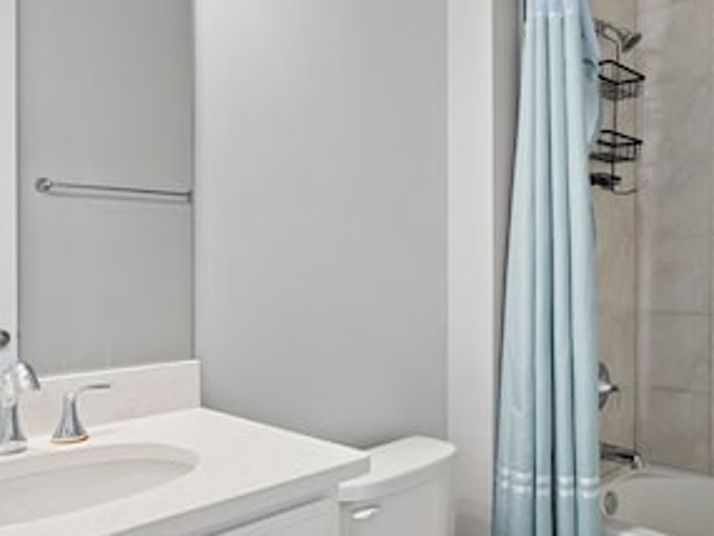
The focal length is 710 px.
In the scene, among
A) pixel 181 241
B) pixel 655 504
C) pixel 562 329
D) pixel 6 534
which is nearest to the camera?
pixel 6 534

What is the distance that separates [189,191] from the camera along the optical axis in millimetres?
1492

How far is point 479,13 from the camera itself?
76.7 inches

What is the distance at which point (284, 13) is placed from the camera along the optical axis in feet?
5.40

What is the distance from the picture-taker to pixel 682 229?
2.41 meters

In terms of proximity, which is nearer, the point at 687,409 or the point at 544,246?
the point at 544,246

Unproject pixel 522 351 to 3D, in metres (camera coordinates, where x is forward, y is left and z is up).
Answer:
(1.84, -0.45, -0.22)

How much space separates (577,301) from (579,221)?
0.21 m

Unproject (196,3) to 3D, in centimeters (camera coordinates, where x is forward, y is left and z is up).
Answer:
(150, 32, 54)

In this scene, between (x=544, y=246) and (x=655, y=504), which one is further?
(x=655, y=504)

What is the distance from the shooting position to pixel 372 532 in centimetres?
149

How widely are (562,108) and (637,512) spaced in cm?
137

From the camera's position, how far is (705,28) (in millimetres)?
2349

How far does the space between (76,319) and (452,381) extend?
1.07m

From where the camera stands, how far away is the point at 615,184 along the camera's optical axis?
233 cm

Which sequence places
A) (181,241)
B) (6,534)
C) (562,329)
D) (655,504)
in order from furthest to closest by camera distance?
(655,504)
(562,329)
(181,241)
(6,534)

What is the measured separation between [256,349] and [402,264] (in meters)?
0.50

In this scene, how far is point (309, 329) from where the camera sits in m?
1.70

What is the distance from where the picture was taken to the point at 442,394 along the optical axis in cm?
204

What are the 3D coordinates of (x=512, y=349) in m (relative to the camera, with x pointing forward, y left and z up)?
(1.87, -0.43, -0.22)

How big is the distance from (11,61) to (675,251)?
6.87 feet

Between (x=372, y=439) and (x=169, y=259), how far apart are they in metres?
0.71
